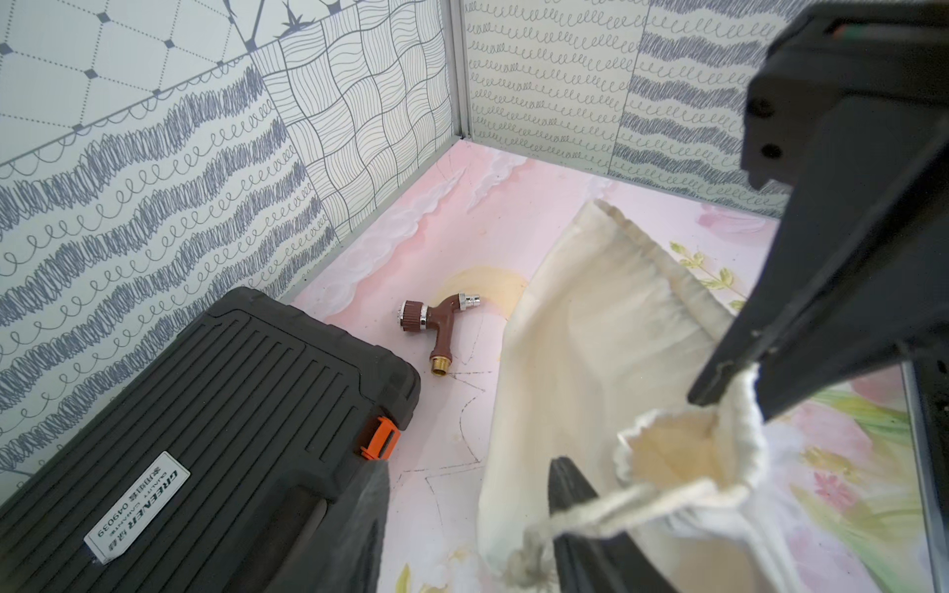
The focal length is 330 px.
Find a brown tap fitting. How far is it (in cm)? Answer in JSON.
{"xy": [443, 323], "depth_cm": 42.9}
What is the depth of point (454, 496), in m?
0.33
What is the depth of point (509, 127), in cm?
74.1
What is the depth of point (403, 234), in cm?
56.7
